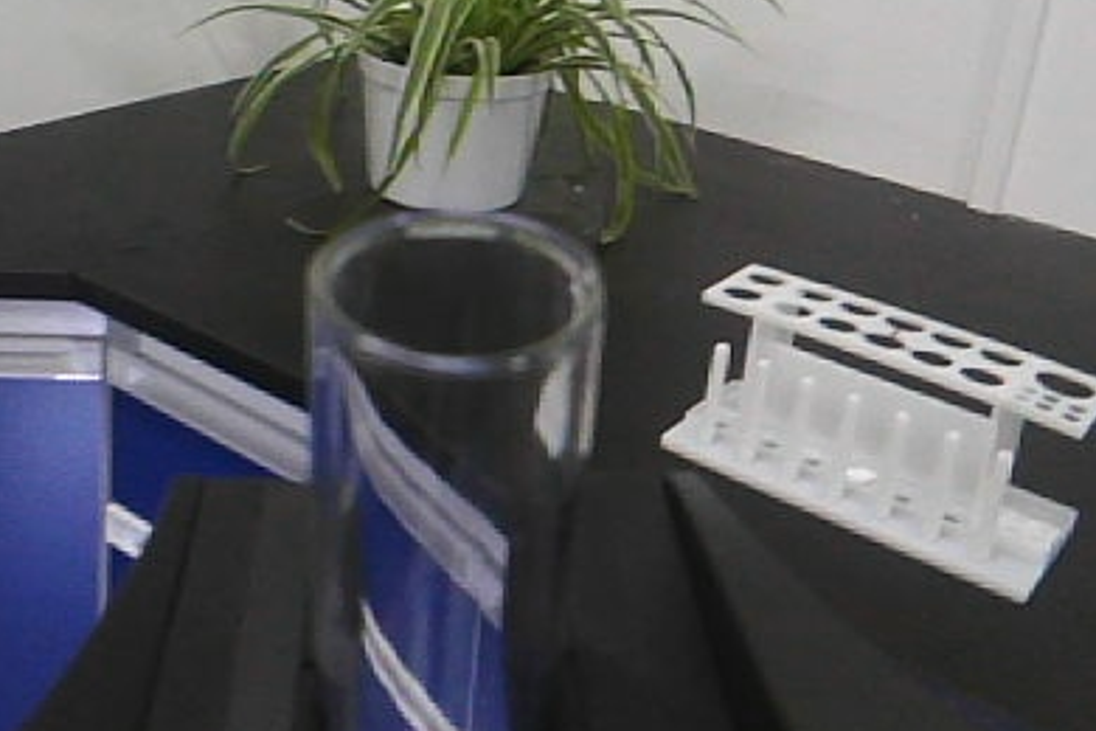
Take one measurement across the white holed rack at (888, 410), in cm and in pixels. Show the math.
Physical size ≈ 13.5 cm
Edge pixels: (846, 526), (923, 315)
Size in the image = √((923 - 846)² + (526 - 315)²) = 225 px
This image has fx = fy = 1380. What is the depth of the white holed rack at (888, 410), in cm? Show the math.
Depth = focal length · physical size / size in the image = 1380 · 13.5 / 225 = 82.8 cm
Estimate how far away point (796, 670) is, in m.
0.084
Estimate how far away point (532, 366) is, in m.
0.093
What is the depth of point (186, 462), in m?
1.031
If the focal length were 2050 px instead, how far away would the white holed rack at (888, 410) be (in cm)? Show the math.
Depth = focal length · physical size / size in the image = 2050 · 13.5 / 225 = 123.0 cm
